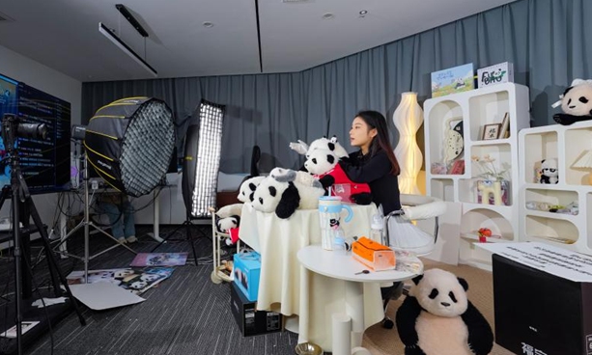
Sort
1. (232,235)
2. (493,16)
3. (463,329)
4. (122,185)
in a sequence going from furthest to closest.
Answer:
(493,16) > (232,235) > (122,185) > (463,329)

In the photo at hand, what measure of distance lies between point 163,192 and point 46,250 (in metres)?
3.11

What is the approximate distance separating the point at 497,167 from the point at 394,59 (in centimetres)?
158

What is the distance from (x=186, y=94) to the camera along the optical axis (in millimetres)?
4503

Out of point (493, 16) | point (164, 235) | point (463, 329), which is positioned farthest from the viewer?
point (164, 235)

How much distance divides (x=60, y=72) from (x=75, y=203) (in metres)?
1.86

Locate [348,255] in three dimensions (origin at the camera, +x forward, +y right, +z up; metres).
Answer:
(1.32, 0.21, -0.33)

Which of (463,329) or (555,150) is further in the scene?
(555,150)

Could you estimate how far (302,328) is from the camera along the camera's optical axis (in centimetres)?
147

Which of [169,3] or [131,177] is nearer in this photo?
[131,177]

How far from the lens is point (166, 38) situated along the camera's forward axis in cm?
310

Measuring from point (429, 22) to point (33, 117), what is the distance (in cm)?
339

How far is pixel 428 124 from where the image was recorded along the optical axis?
3174 mm

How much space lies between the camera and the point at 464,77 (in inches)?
115

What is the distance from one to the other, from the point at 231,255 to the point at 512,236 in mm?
2569

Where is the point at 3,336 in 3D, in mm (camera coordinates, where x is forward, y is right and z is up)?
(1463, -1477, -799)

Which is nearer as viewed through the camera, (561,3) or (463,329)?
(463,329)

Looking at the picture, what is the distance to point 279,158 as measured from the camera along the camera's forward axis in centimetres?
454

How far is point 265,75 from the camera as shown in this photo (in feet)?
14.9

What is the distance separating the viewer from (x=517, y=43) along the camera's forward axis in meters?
2.75

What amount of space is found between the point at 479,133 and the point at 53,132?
343cm

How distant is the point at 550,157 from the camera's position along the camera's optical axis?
2.53 metres

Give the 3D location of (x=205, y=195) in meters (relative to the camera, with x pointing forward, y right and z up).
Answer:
(3.04, -0.93, -0.18)
